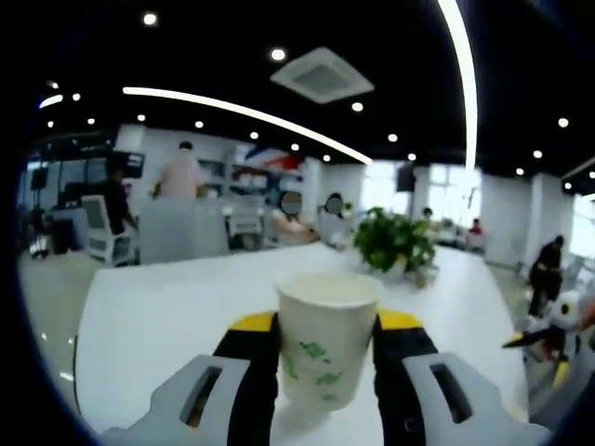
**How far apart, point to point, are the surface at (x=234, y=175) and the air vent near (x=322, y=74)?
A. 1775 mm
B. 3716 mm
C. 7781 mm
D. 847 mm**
B

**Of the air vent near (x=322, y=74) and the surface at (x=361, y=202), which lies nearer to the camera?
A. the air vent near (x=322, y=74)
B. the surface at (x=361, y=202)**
A

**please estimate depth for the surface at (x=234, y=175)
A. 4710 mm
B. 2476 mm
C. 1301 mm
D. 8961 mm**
A

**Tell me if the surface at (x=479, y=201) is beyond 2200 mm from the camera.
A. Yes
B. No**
A

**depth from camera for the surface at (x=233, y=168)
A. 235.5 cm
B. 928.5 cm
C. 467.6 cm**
C

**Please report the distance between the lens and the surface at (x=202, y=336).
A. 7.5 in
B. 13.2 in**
B

